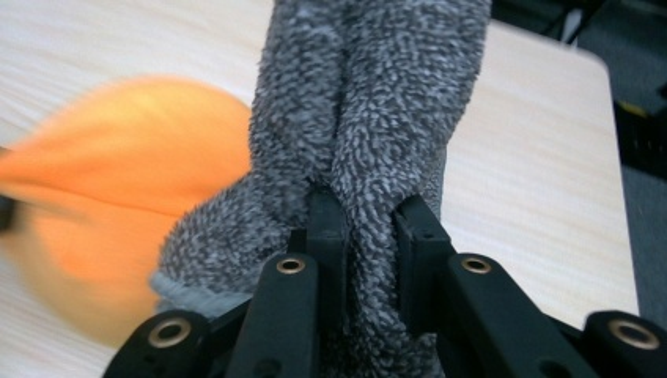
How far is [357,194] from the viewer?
86 millimetres

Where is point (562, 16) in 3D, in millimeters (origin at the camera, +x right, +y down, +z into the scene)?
(1069, -802, 1581)

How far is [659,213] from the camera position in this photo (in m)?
1.211

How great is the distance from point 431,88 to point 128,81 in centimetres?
29.6

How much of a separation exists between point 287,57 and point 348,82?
1.7 cm

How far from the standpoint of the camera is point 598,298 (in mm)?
242

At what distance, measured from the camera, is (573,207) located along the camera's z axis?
0.282 meters

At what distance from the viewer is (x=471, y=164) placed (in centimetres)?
29.2

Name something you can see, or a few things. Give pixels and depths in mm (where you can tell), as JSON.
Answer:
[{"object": "sock", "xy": [378, 93], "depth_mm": 86}, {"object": "blurred ball", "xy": [126, 174]}]

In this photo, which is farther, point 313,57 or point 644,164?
point 644,164

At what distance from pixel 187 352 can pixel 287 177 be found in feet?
0.169

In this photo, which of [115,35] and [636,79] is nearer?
[115,35]

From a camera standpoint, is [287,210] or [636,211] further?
[636,211]

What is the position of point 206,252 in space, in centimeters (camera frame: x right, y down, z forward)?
(-3.7, 1.9, 9.9)

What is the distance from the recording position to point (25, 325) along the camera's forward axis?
19.0 cm

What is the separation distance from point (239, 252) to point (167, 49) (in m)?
0.296

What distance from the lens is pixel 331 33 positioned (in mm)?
87

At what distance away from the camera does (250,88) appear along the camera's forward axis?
30.4 cm
